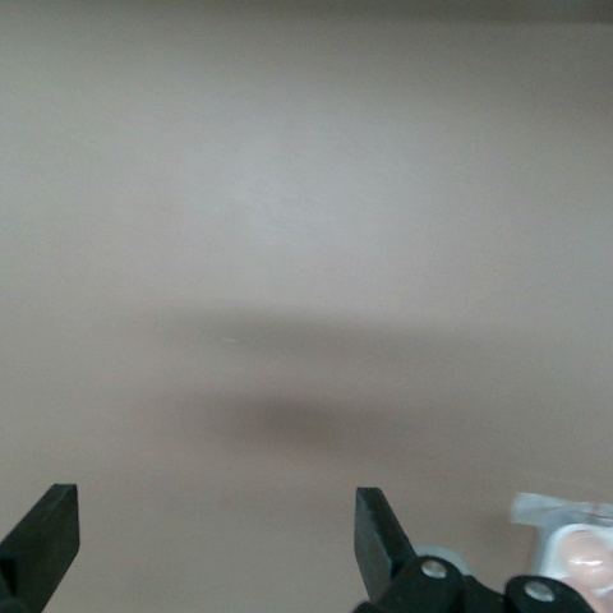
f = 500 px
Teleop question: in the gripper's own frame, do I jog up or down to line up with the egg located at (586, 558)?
down

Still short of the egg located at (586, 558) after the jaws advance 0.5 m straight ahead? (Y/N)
N

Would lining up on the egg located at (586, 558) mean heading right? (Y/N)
Y

